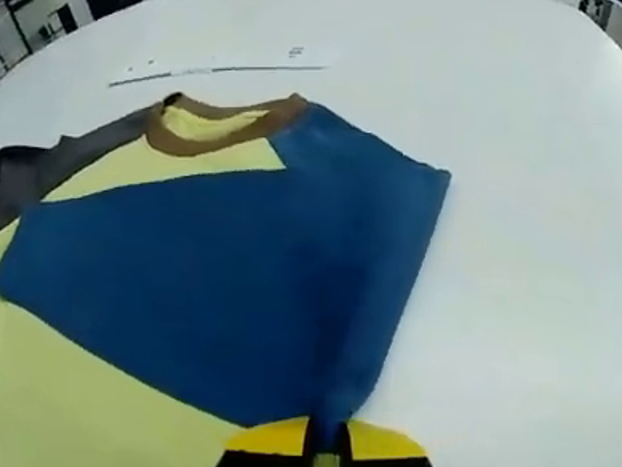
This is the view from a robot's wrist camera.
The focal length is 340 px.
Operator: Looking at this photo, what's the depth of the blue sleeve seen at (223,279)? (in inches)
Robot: 5.9
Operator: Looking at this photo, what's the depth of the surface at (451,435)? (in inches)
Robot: 4.1
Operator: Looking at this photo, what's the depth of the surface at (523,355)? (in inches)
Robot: 4.7
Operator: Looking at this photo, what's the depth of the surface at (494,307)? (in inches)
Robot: 5.3
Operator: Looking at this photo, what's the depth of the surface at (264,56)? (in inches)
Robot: 12.2
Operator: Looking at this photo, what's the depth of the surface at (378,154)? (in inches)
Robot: 7.3
